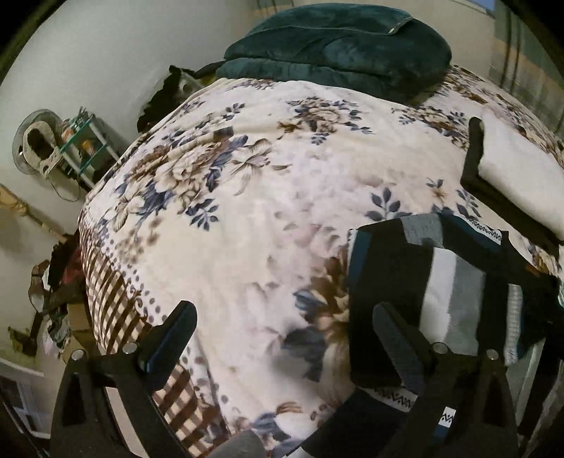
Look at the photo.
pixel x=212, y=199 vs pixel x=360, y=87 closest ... pixel x=212, y=199
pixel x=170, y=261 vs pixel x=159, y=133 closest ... pixel x=170, y=261
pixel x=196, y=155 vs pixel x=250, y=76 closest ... pixel x=196, y=155
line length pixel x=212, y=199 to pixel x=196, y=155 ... 6 inches
